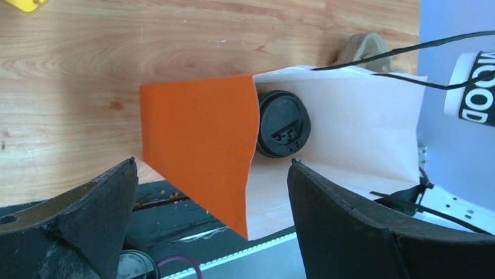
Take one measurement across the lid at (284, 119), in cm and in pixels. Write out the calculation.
Actual size ≈ 8.5 cm
Endpoints: (283, 157), (285, 91)
Size in the image = √((285 - 283)² + (157 - 91)²) = 66 px
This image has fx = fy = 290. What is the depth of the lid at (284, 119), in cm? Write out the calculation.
Distance from the camera = focal length · actual size / size in the image = 290 · 8.5 / 66 = 37.3 cm
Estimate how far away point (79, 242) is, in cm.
8.3
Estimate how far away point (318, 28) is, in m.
0.568
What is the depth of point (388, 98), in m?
0.295
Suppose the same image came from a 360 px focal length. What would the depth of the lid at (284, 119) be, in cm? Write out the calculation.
Distance from the camera = focal length · actual size / size in the image = 360 · 8.5 / 66 = 46.4 cm
